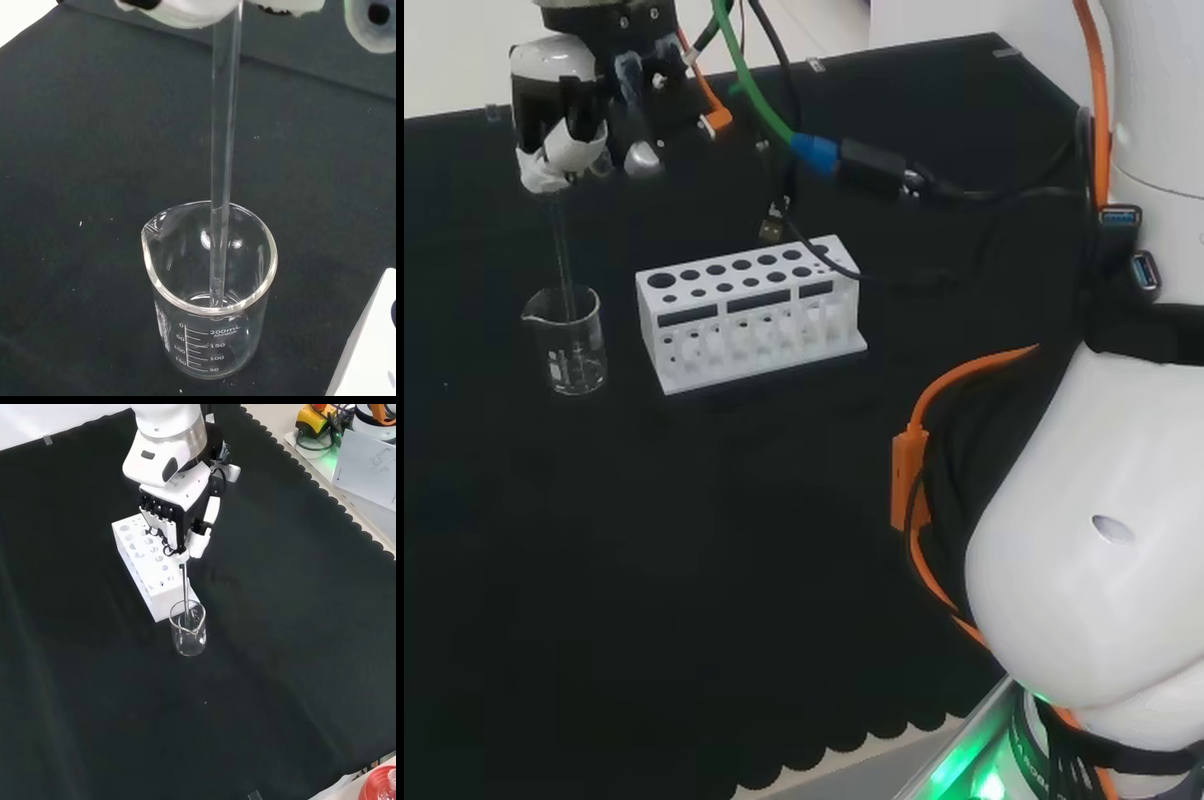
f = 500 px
Is pixel (42, 153) farther from the camera than the white test tube rack located at (394, 341), or is it the other way around?
Answer:
pixel (42, 153)
At what distance from the camera does pixel (37, 199) appear in centimetres? Round it.
Answer:
41
Which object, pixel (172, 64) or pixel (331, 278), has more distance to the camera?
Answer:
pixel (172, 64)
